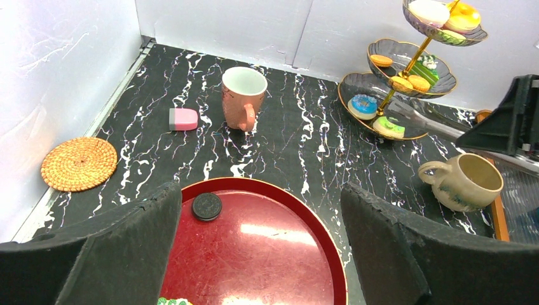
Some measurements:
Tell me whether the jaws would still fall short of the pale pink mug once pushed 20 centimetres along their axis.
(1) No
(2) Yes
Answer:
(2) Yes
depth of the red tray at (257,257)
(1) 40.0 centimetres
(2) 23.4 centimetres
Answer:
(1) 40.0 centimetres
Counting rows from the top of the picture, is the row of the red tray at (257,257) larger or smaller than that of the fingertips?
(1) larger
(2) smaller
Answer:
(1) larger
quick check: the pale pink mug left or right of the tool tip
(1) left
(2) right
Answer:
(1) left
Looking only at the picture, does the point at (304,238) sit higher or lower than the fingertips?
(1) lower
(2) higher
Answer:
(1) lower
